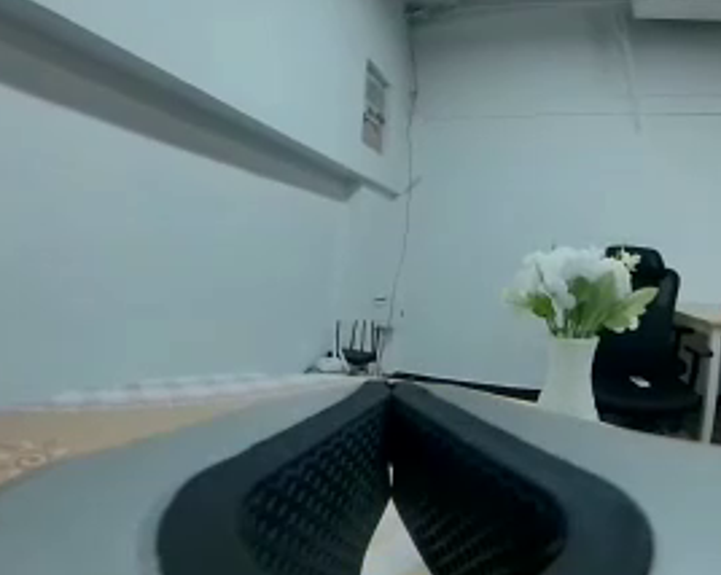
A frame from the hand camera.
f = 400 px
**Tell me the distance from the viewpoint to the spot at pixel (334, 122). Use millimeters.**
About 1985 mm

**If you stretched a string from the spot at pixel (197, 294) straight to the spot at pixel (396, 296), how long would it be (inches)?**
About 75 in

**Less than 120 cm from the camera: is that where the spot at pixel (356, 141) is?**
No

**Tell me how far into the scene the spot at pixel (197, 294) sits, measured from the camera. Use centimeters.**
About 151 cm

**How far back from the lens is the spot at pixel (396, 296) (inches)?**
About 126 in

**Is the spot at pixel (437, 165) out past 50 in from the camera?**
Yes

